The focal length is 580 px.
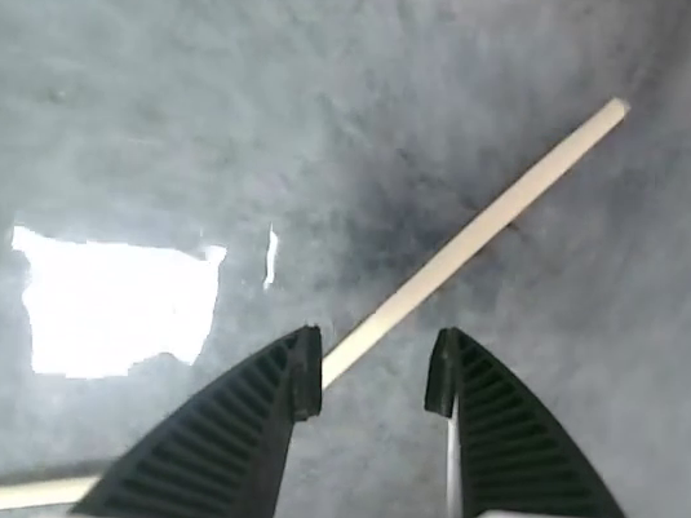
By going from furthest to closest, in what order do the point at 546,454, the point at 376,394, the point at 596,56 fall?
the point at 376,394
the point at 596,56
the point at 546,454

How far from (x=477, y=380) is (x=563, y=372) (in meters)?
0.051

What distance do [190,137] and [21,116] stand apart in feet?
0.133

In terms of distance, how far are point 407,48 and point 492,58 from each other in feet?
0.065

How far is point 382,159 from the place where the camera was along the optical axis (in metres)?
0.140

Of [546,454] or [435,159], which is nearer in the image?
[546,454]

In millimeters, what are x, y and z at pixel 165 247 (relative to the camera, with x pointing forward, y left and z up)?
(148, 45, 3)

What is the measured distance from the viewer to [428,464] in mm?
160

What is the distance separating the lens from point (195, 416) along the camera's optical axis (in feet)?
0.327

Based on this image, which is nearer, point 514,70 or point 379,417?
point 514,70

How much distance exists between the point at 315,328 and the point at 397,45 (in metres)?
0.067

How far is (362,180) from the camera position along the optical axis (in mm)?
141

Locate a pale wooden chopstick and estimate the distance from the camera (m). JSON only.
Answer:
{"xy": [483, 234], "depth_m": 0.141}

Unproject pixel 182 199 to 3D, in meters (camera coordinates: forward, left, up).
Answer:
(0.145, 0.040, 0.015)

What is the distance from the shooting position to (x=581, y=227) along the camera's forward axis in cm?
14.1

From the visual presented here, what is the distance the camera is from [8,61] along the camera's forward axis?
139 millimetres

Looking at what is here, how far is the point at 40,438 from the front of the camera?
16.4cm

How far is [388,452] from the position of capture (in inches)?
6.27
